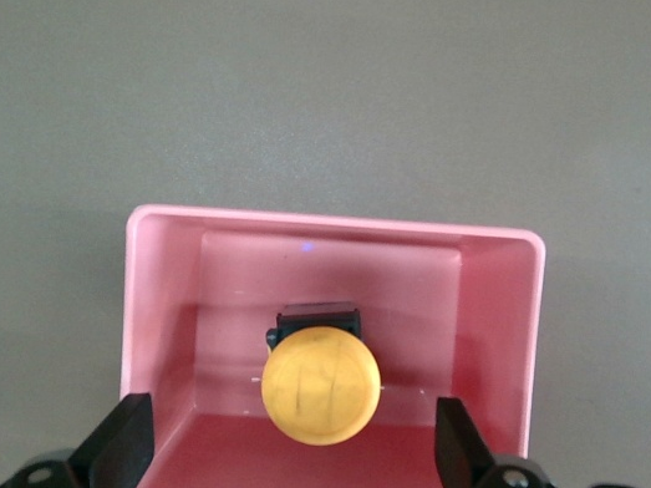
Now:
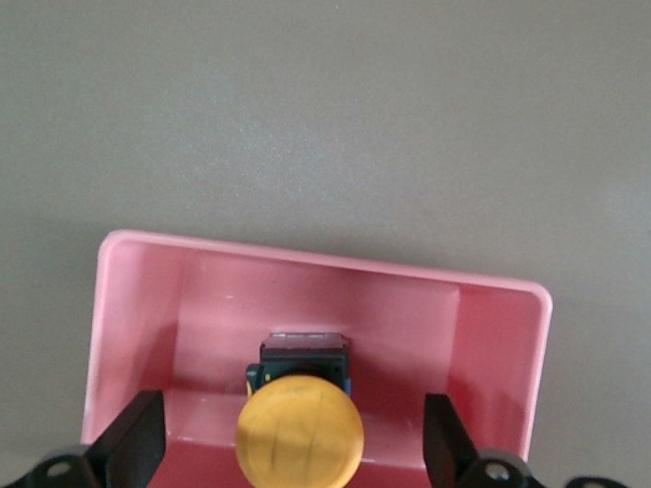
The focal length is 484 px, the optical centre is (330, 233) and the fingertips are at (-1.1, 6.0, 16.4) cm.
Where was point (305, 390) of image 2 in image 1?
[324, 338]
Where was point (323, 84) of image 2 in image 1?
[320, 69]
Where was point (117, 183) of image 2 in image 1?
[133, 173]
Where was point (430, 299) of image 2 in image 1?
[433, 264]
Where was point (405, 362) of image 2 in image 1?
[413, 327]
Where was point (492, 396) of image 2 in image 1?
[496, 348]
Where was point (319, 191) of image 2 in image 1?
[323, 169]
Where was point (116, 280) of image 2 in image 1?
[143, 254]
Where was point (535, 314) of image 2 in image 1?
[531, 262]
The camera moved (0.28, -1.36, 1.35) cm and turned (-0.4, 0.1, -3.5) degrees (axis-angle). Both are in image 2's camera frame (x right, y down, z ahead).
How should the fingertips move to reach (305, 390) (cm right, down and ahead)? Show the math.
In image 1: (324, 338)
Lens distortion: small
With the camera's turn undone = (324, 338) rotated by (0.4, -0.1, 3.5) degrees = (317, 334)
Disparity in y = 334 - 390 = -56 px
Pixels from centre = 334 - 233 = 101 px
Depth = (focal length * move down - pixels from centre * move ahead) / disparity = (484 * (-1.36) - 101 * 1.35) / (-56) = (-658.24 - 136.35) / (-56) = -794.59 / (-56) = 14.2 cm
Right of the camera = (x - centre x) * depth / focal length = (305 - 330) * 14.2 / 484 = -0.7 cm
Down from the camera = (y - centre y) * depth / focal length = (390 - 233) * 14.2 / 484 = 4.6 cm
Offset = (right, down, depth) - fingertips = (-0.7, 4.6, 14.2) - (-1.1, 6.0, 16.4) = (0.4, -1.4, -2.2) cm
If I closed now, would that point be between the fingertips? maybe
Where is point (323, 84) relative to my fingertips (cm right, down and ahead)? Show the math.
In image 1: (320, 69)
Lens distortion: small
With the camera's turn undone = (320, 69) rotated by (0.4, -0.1, 3.5) degrees = (329, 65)
Disparity in y = 65 - 84 = -19 px
Pixels from centre = 65 - 233 = -168 px
Depth = (focal length * move down - pixels from centre * move ahead) / disparity = (484 * (-1.36) - (-168) * 1.35) / (-19) = (-658.24 - (-226.8)) / (-19) = -431.44 / (-19) = 22.7 cm
Right of the camera = (x - centre x) * depth / focal length = (323 - 330) * 22.7 / 484 = -0.3 cm
Down from the camera = (y - centre y) * depth / focal length = (84 - 233) * 22.7 / 484 = -7.0 cm
Offset = (right, down, depth) - fingertips = (-0.3, -7.0, 22.7) - (-1.1, 6.0, 16.4) = (0.8, -13.0, 6.3) cm
If I closed now, would that point be between the fingertips? no
